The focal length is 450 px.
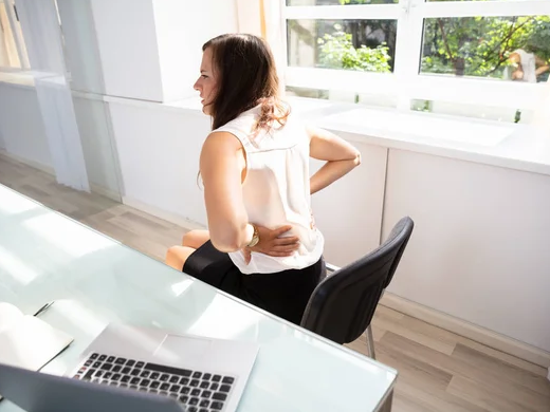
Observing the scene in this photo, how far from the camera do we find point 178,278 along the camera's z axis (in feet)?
3.41

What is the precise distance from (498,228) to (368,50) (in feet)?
4.09

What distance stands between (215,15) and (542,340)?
7.60 ft

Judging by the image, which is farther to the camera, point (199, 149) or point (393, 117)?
point (199, 149)

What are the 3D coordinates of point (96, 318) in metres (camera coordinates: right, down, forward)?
(-0.36, 0.23, 0.90)

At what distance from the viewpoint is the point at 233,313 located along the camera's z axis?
0.90 m

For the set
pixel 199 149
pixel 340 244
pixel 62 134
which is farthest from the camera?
pixel 62 134

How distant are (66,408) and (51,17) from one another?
2637 millimetres

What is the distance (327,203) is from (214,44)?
103 centimetres

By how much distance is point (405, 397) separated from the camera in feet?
5.03

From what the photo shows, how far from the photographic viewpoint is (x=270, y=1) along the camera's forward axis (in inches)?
96.8

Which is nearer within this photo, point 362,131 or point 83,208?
point 362,131

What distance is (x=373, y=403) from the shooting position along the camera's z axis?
2.23 feet

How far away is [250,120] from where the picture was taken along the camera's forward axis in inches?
43.8

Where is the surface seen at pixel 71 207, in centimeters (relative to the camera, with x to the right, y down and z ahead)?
(-139, 1, 309)

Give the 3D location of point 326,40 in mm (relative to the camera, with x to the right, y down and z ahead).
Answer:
(292, -940, 2546)

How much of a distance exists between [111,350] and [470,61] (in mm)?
1977

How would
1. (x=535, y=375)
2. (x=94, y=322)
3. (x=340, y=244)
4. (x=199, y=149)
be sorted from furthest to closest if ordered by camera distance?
(x=199, y=149), (x=340, y=244), (x=535, y=375), (x=94, y=322)

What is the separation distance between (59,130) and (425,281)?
2.44m

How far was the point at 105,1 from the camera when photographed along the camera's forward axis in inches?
102

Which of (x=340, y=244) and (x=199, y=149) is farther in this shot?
(x=199, y=149)

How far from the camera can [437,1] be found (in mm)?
2074

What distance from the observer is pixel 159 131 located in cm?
266
